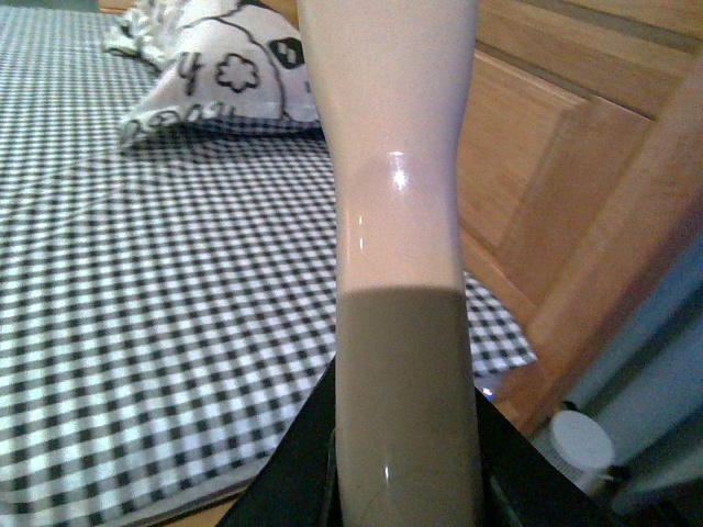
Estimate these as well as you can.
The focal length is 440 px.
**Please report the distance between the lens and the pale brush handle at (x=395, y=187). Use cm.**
Looking through the camera, the pale brush handle at (x=395, y=187) is about 8.3 cm away.

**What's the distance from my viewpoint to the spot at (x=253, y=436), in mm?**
The spot at (x=253, y=436) lies at roughly 359 mm from the camera.

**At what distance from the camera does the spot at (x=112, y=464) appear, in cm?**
The range from the camera to the spot at (x=112, y=464) is 32.4 cm.

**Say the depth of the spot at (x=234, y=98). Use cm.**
Along the camera's viewing axis, the spot at (x=234, y=98) is 65.9 cm out.

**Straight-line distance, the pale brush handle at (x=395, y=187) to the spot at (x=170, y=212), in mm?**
A string stretched from the pale brush handle at (x=395, y=187) to the spot at (x=170, y=212) would measure 541 mm.

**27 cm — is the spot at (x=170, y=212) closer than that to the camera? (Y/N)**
N

